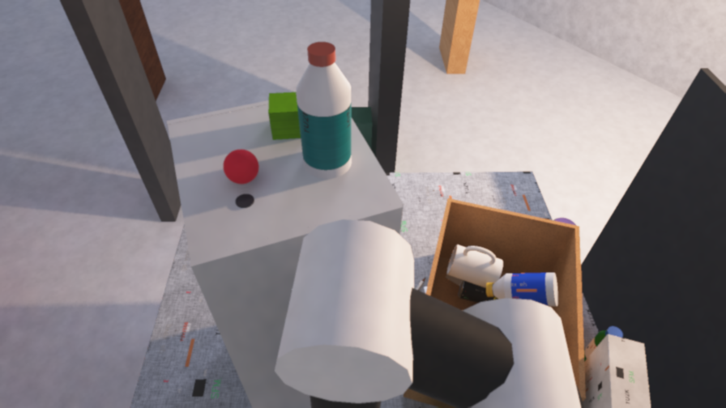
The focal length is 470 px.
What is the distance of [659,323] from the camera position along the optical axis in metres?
1.443

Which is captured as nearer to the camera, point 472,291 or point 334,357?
point 334,357

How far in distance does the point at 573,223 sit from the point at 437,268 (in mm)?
362

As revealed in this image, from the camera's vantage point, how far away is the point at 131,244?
2.194 meters

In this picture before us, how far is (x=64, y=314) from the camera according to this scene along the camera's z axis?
1940 mm

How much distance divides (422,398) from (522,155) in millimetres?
1982

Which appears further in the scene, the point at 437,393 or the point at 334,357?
the point at 437,393

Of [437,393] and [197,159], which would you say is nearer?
[437,393]

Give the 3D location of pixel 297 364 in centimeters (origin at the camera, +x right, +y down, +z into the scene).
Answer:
(-4.6, 11.3, 32.9)

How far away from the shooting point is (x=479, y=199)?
1414 millimetres

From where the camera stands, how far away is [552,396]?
14.10 inches

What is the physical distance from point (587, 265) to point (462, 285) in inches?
38.79

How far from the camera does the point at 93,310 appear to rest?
1.954 metres

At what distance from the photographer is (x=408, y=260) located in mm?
380

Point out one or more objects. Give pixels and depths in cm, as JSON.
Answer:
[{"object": "block", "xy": [283, 116], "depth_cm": 61.9}, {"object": "bottle", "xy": [324, 114], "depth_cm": 52.2}, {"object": "coin", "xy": [245, 201], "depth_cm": 56.3}, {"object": "ball", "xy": [241, 166], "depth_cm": 55.5}]

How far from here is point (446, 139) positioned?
2.755 m

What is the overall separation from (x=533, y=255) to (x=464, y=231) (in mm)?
178

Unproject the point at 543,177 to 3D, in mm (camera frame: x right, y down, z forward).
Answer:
(981, -143, 2546)
